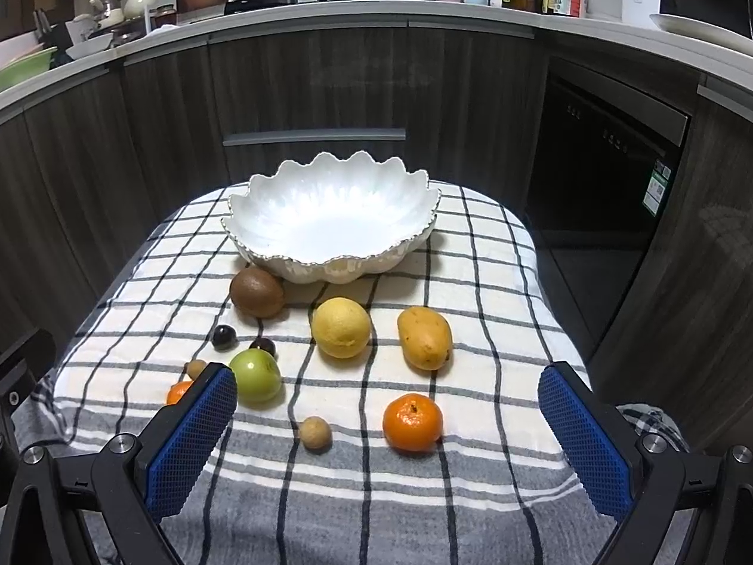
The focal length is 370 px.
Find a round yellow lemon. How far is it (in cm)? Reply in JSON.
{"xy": [339, 321], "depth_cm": 32.1}
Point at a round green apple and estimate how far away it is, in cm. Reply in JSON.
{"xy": [256, 372], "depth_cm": 28.1}
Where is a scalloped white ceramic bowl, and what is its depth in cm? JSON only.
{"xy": [329, 219], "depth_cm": 54.5}
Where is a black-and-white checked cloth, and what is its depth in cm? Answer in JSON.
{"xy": [366, 531], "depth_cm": 21.1}
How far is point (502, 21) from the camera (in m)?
0.81
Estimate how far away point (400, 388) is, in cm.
32.0
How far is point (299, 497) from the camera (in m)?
0.23
